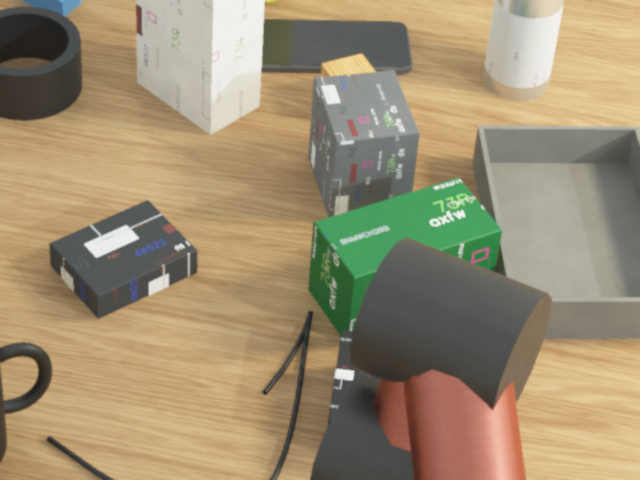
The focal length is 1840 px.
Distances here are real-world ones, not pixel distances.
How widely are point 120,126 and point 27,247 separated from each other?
0.535 ft

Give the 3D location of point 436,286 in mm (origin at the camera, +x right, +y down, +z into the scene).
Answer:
(65, 26, 1032)

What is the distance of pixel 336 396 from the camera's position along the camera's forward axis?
129.5cm

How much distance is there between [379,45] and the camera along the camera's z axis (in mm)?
1643

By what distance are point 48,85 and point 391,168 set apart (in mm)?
302

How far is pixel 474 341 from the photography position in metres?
1.017

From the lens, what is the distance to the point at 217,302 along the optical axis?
1.411 metres

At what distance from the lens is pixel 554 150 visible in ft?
5.047

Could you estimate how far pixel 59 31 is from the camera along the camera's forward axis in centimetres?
158.1

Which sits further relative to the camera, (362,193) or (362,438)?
(362,193)

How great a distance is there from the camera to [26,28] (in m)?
1.592

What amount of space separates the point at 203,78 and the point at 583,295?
0.359 metres

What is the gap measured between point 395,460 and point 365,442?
2.1 centimetres

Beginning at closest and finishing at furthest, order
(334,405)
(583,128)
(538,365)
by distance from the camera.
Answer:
(334,405), (538,365), (583,128)

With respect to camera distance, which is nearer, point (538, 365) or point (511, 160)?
point (538, 365)

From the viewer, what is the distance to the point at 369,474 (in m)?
1.057

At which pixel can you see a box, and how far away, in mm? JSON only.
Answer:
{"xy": [361, 140], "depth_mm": 1429}

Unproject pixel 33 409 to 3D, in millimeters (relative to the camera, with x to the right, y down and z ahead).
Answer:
(-205, 122, 1323)
